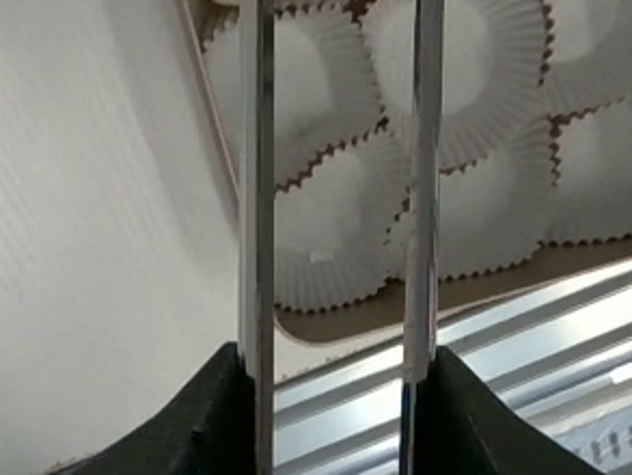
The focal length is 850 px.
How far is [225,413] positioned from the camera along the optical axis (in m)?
0.11

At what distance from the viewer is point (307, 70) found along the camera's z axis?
0.31 m

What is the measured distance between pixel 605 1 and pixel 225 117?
6.39 inches

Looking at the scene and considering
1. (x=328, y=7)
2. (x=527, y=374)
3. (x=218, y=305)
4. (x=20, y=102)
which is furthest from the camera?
(x=527, y=374)

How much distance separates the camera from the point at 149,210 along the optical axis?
0.35 meters

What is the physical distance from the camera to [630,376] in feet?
1.41

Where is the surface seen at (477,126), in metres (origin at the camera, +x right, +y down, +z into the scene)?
(0.064, -0.044, 0.333)

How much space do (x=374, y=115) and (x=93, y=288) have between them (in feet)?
0.46

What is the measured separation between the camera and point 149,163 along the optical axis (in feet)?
1.13

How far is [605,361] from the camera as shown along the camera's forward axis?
1.386 feet

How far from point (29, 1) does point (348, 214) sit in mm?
142

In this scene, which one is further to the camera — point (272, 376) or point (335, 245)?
point (272, 376)

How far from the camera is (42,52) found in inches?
12.59

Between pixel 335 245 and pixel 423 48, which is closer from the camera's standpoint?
pixel 423 48

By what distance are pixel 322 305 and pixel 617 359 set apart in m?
0.17

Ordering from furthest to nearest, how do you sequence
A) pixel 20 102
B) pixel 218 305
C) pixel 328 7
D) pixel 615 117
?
pixel 218 305 > pixel 615 117 > pixel 20 102 > pixel 328 7

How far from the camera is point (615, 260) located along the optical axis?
340 millimetres

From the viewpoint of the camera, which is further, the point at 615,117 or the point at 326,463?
the point at 326,463

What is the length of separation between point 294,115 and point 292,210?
0.04 metres

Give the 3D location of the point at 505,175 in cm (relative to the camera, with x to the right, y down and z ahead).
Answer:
(7.8, -2.5, 34.4)

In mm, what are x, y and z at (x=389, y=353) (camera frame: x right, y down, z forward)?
(35, 55, 400)

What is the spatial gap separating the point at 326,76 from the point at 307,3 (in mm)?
27

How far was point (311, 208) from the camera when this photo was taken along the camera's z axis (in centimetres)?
33.5
